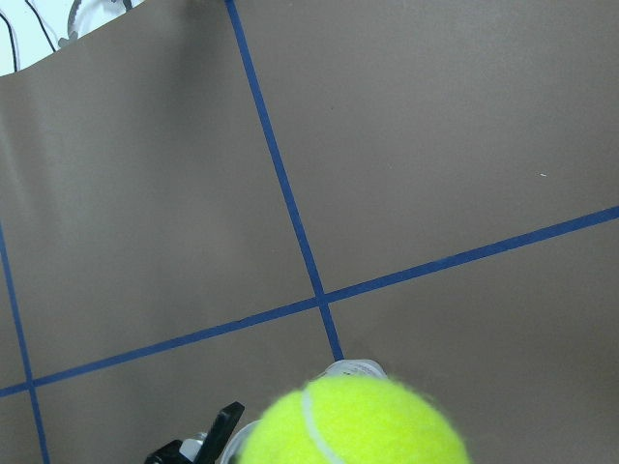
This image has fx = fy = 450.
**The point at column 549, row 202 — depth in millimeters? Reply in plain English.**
The depth of the point at column 549, row 202 is 402 mm.

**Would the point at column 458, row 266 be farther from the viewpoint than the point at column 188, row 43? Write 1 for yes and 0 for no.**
0

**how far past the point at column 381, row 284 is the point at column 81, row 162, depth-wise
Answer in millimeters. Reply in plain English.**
The point at column 81, row 162 is farther from the camera than the point at column 381, row 284 by 112 mm.

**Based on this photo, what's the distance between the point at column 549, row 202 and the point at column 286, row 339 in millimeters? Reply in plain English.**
Straight-line distance, the point at column 549, row 202 to the point at column 286, row 339: 286 mm.

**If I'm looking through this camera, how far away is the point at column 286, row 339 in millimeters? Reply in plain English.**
The z-distance from the camera to the point at column 286, row 339 is 468 mm.

